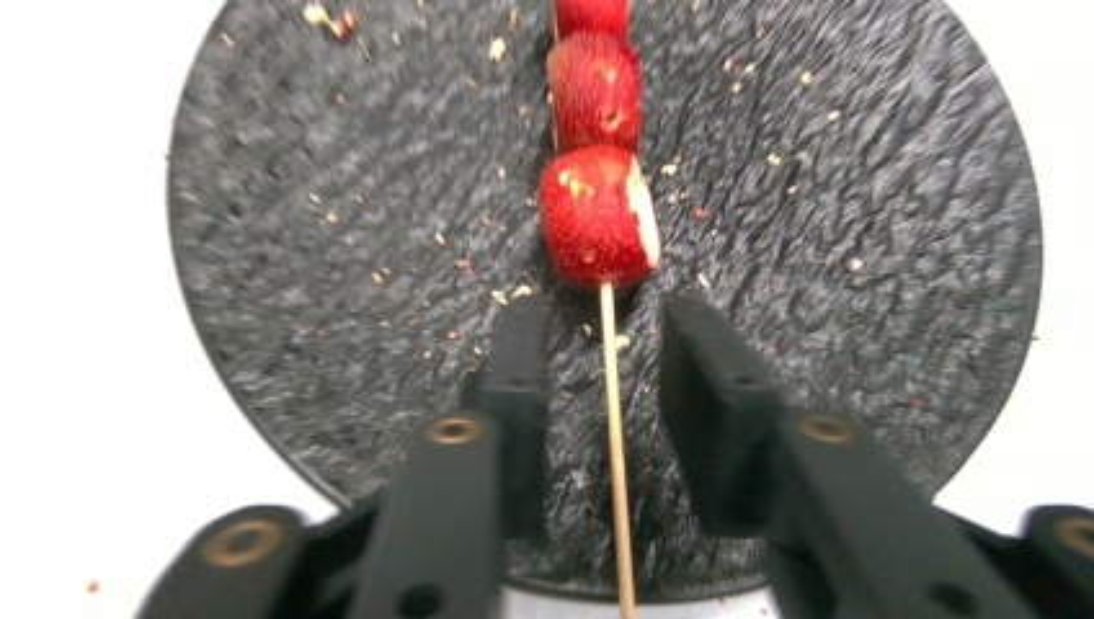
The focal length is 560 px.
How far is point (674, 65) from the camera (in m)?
0.16
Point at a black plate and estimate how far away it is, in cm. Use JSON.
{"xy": [845, 194], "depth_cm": 14.7}
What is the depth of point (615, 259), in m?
0.10
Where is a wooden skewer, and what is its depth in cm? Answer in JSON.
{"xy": [620, 509], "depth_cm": 10.8}
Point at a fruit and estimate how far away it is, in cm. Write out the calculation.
Position in the image: (594, 192)
Endpoints: (584, 148), (610, 282)
Size in pixels = √((610 - 584)² + (282 - 148)²) = 136 px
Real size ≈ 2.4 cm
Depth = focal length × real size / size in pixels = 560 × 2.4 / 136 = 9.9 cm
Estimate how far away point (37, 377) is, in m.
0.13
